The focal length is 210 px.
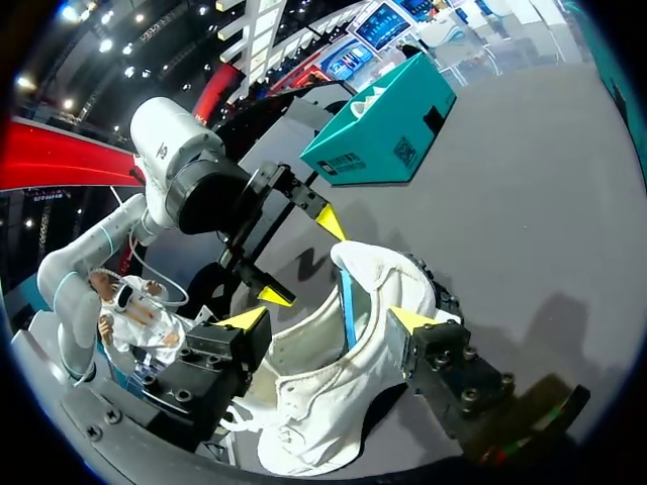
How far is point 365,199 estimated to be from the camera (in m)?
0.45

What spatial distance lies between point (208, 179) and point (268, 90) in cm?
727.7

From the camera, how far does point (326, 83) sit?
2.46 meters

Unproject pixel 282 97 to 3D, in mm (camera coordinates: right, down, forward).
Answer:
(-575, -1704, 2274)

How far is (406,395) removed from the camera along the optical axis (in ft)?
0.48

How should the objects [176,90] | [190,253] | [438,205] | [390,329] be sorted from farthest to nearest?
[176,90]
[190,253]
[438,205]
[390,329]

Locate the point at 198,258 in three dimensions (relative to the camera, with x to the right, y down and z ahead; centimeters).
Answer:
(-158.5, 31.2, 227.2)

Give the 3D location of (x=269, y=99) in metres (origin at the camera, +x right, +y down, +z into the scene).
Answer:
(-0.725, -1.642, 2.207)

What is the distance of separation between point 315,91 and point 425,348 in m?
3.06

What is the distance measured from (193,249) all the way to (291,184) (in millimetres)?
2607

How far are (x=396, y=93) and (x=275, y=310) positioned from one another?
1.696 feet

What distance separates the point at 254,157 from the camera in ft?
7.57

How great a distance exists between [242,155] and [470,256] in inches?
103.29

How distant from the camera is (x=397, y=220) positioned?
12.55 inches

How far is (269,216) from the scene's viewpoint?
2554 mm

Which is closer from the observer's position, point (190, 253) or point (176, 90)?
point (190, 253)

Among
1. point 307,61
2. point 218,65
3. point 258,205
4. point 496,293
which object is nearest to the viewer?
point 496,293

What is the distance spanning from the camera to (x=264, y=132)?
236.1 centimetres

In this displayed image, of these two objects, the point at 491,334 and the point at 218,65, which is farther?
the point at 218,65

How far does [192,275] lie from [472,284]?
2795mm

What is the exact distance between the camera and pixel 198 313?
7.070 ft

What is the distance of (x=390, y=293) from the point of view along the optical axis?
0.433ft

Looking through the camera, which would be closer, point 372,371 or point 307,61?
point 372,371
